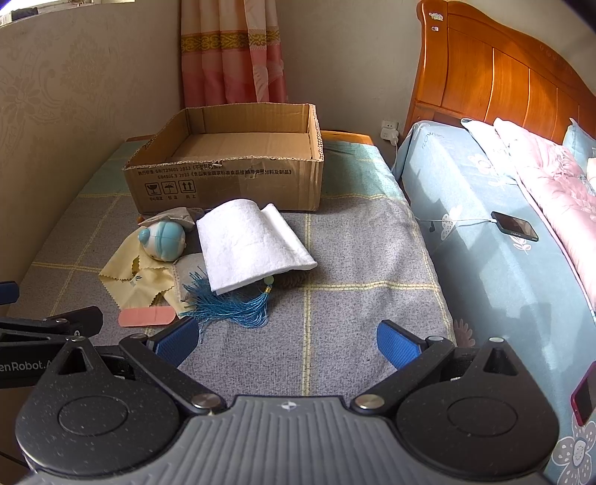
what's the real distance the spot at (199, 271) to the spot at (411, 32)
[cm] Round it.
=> approximately 135 cm
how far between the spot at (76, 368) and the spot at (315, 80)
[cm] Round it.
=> approximately 135 cm
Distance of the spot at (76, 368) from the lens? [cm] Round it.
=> approximately 7 cm
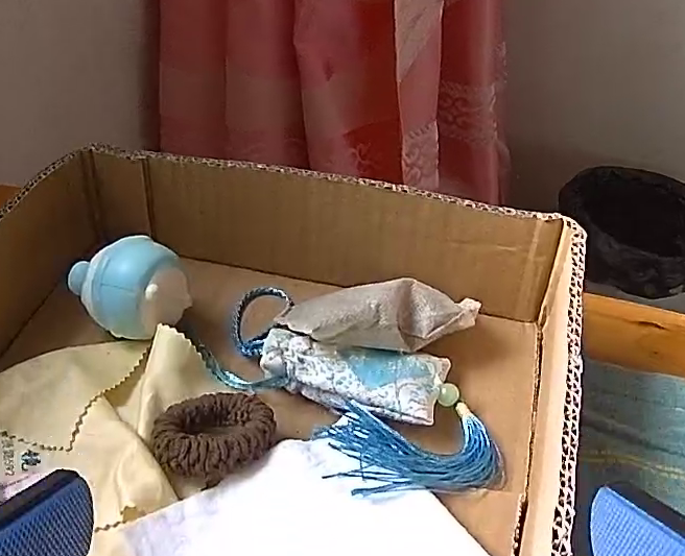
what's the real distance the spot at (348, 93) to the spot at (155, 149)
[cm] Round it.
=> approximately 25 cm
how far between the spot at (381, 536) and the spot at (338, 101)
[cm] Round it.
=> approximately 60 cm
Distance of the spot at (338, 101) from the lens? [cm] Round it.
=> approximately 79 cm
